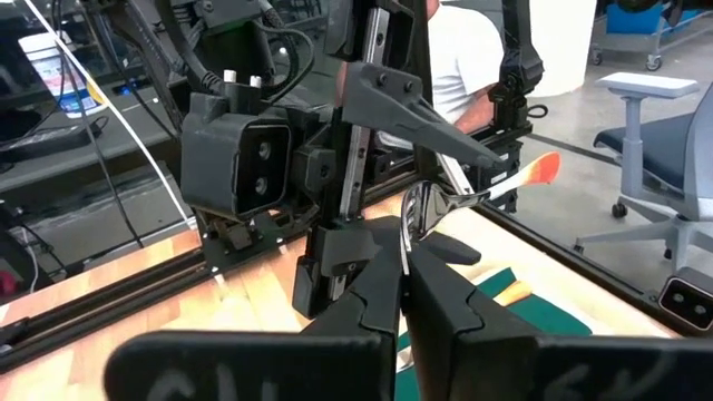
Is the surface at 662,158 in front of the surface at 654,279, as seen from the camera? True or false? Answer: true
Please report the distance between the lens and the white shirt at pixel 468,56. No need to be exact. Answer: 1057mm
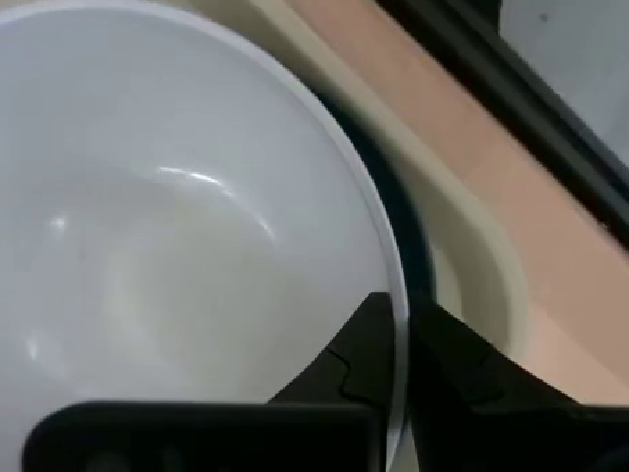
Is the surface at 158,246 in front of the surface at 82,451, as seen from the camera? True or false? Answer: false
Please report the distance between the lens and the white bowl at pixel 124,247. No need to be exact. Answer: 153mm
